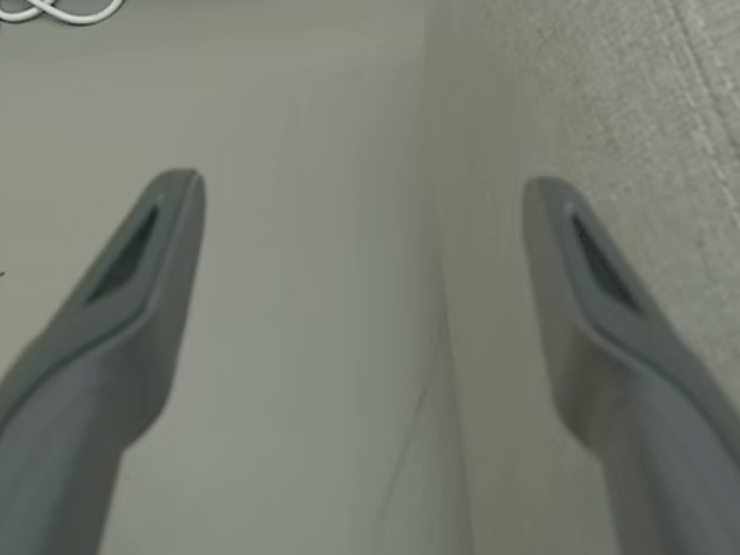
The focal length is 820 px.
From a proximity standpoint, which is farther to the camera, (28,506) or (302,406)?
(302,406)

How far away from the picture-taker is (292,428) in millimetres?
486

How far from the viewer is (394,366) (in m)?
0.504

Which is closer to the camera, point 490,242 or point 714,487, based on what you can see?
point 714,487

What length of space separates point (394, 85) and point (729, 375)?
1.719ft

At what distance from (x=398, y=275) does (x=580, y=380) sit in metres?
0.459

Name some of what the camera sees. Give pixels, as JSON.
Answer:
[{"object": "white cable", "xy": [14, 7]}]

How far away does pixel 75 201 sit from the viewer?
1.914 feet

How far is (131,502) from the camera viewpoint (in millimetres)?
465

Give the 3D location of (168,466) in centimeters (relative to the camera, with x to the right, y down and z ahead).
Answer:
(-11.5, 10.5, 47.5)

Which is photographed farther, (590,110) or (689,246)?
(590,110)

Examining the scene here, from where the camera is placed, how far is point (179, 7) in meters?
0.702

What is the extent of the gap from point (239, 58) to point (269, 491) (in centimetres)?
36.2

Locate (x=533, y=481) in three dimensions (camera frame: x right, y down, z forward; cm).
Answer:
(4.3, 5.3, 22.3)

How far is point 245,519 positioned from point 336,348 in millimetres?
112

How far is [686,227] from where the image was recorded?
0.529 feet

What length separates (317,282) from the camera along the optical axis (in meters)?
0.539

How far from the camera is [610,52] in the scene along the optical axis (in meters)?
0.193
